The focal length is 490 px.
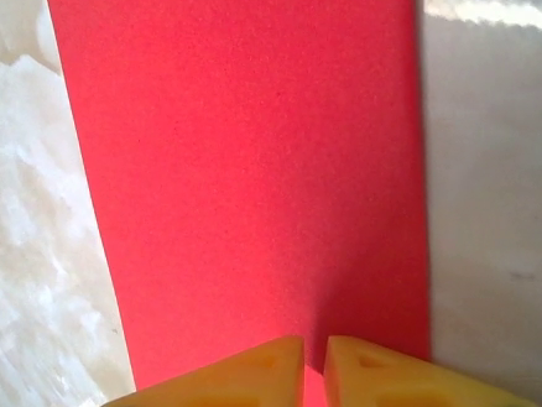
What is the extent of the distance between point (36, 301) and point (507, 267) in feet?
0.533

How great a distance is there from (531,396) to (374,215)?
0.034m

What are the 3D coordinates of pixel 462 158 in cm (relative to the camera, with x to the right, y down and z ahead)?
(2.5, -0.6, 6.2)

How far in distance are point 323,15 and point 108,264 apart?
0.310ft

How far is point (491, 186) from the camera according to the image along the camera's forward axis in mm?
61

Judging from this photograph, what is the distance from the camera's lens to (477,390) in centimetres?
6.8

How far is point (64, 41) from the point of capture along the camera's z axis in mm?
117

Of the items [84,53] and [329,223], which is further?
[84,53]

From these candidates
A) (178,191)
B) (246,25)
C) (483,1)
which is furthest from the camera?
(178,191)

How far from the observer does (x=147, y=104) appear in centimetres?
10.6

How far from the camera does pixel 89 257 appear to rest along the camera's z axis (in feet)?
0.466

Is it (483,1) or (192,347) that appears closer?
(483,1)

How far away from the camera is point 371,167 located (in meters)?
0.074

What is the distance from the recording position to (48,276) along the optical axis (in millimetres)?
164

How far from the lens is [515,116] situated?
0.056 metres

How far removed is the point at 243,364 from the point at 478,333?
0.036 m

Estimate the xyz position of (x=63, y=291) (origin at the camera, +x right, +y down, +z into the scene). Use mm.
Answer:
(-64, 27, 160)

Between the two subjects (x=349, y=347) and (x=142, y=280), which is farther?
(x=142, y=280)

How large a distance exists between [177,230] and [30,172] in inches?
2.46

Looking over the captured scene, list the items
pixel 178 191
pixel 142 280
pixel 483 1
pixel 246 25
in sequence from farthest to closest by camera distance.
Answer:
pixel 142 280
pixel 178 191
pixel 246 25
pixel 483 1

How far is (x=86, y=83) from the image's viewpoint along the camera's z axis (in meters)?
0.117

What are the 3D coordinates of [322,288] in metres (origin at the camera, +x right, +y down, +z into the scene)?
(0.010, 0.016, 0.090)
